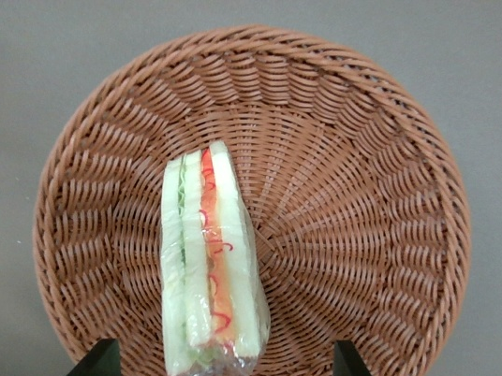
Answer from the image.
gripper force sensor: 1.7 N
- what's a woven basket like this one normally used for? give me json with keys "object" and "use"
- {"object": "woven basket", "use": "holding or carrying things such as food"}
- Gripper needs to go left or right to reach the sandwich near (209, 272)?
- left
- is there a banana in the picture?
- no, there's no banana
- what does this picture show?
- a plastic-wrapped sandwich lying in a round brown woven basket on a grey surface, with dark gripper tips at the bottom edge.
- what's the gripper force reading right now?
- 1.7 N
